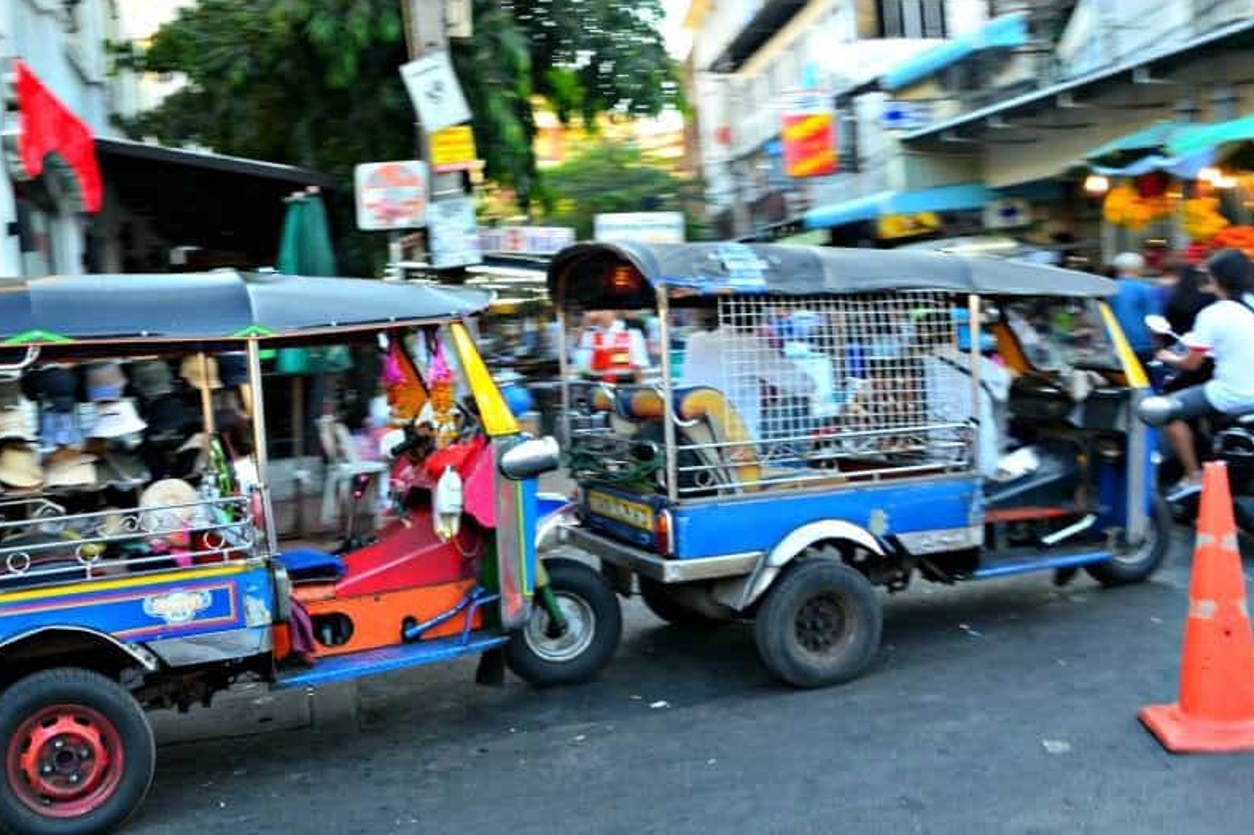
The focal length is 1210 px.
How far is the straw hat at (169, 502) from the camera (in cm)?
477.7
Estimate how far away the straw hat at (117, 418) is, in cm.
516.0
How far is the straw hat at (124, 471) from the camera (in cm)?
534.8
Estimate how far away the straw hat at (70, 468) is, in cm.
514.3
